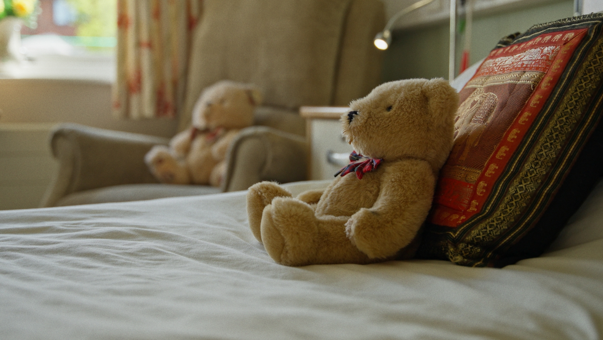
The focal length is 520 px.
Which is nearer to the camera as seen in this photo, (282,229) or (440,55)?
(282,229)

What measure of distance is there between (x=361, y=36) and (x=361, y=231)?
1.66m

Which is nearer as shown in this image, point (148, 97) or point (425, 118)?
point (425, 118)

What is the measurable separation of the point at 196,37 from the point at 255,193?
1908 millimetres

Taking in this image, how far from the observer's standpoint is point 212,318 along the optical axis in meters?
0.50

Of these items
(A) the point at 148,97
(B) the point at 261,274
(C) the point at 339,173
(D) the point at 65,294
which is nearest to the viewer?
(D) the point at 65,294

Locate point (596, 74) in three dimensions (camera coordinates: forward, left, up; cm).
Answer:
(70, -39, 13)

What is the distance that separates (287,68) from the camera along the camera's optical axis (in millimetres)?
2230

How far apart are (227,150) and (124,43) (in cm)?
102

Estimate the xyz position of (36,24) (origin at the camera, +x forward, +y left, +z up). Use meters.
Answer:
(2.81, 1.46, 0.80)

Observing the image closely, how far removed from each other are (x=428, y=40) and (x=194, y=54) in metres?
1.10

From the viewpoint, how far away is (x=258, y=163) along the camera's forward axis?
1.68 metres

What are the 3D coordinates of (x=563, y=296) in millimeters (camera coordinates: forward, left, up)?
(567, -282, -136)

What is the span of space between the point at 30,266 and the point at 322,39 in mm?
1709

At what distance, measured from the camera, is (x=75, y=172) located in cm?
192

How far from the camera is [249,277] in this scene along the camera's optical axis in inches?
25.6

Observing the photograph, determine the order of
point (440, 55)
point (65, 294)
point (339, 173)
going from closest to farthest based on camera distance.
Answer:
point (65, 294), point (339, 173), point (440, 55)

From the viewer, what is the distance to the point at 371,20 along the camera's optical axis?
2.19 metres

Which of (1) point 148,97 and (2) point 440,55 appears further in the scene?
(1) point 148,97

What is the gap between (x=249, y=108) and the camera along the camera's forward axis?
2.11 m

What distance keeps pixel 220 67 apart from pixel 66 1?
1134 millimetres

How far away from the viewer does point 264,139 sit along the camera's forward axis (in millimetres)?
1709

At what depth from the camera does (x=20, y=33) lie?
2.79m
